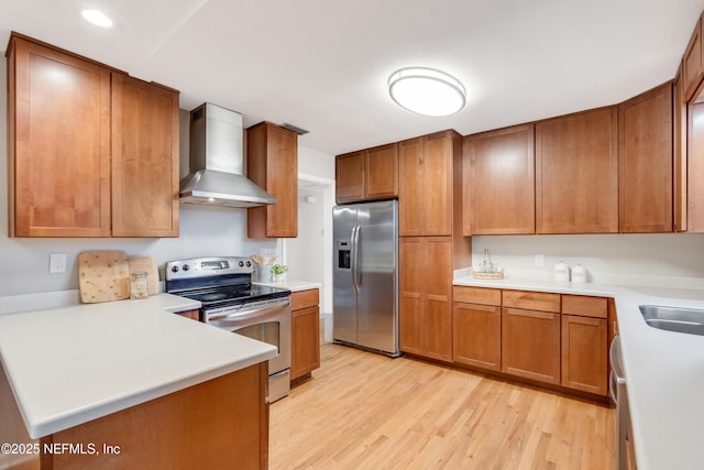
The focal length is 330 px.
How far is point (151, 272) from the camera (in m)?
2.352
